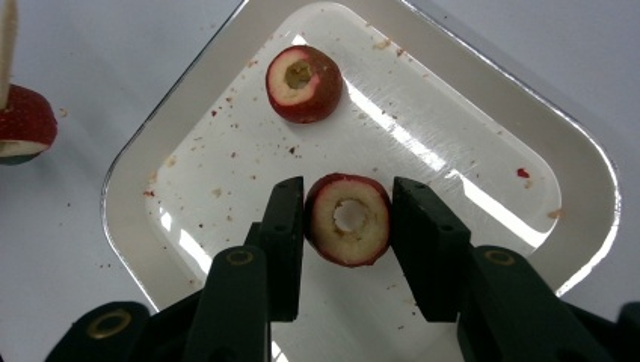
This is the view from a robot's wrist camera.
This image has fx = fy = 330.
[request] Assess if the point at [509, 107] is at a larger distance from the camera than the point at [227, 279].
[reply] yes
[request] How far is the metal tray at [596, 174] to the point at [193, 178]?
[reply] 0.149 metres
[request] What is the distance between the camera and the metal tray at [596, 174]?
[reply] 0.096 metres
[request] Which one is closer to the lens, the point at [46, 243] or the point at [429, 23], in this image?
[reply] the point at [429, 23]
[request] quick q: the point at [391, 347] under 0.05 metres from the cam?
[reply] no
